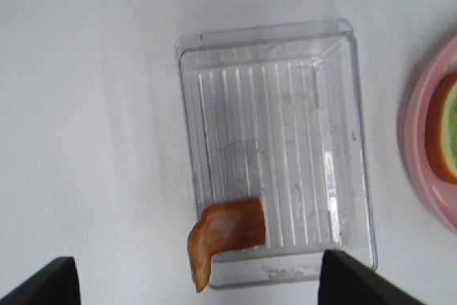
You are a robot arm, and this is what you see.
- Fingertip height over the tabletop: 8.9 in.
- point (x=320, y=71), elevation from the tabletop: 0.0 in.
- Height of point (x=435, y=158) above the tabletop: 0.6 in.
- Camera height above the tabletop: 13.6 in.
